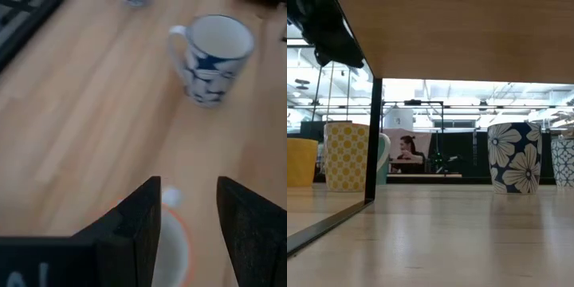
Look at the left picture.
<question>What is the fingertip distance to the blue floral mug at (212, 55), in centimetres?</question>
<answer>23.7 cm.</answer>
